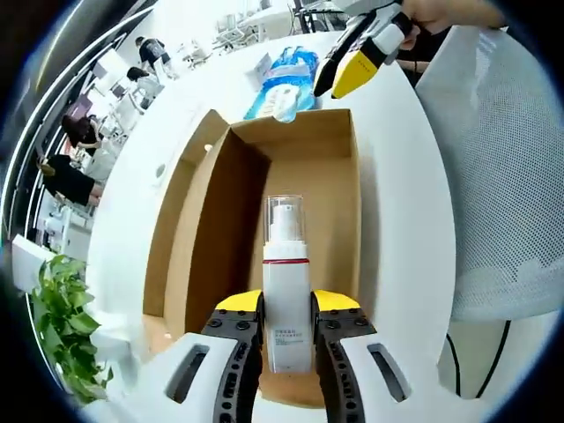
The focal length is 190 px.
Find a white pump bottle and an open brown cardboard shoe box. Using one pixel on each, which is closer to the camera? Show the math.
White pump bottle: at (286, 300), depth ≈ 9.5 cm
Open brown cardboard shoe box: at (326, 203), depth ≈ 24.0 cm
Comparison: 9.5 < 24.0
Closer: white pump bottle
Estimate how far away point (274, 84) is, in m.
0.318
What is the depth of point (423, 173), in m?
0.216
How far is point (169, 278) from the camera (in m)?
0.237
